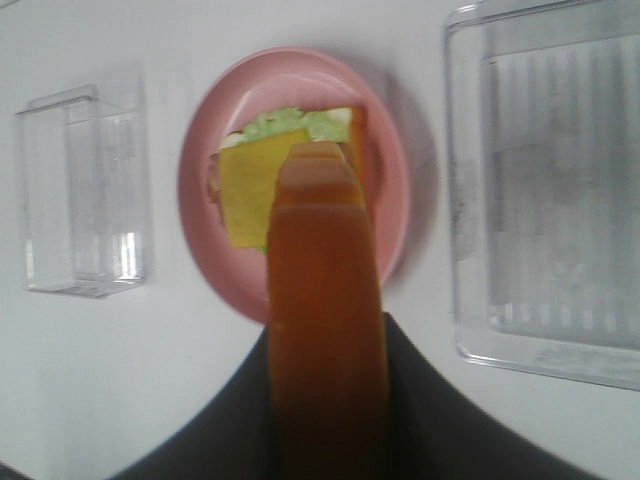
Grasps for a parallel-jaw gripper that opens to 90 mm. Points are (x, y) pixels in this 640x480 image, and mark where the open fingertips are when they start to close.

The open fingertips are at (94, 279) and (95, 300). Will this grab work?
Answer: Yes

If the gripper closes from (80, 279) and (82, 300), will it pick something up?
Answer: Yes

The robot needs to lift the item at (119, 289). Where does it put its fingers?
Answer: [[93, 277], [94, 302]]

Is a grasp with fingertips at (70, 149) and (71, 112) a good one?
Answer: No

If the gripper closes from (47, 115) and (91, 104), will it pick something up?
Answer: No

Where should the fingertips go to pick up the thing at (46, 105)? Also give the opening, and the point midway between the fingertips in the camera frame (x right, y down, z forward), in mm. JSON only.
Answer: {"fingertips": [[78, 89], [78, 128]], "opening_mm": 39, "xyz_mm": [-246, -114, 514]}

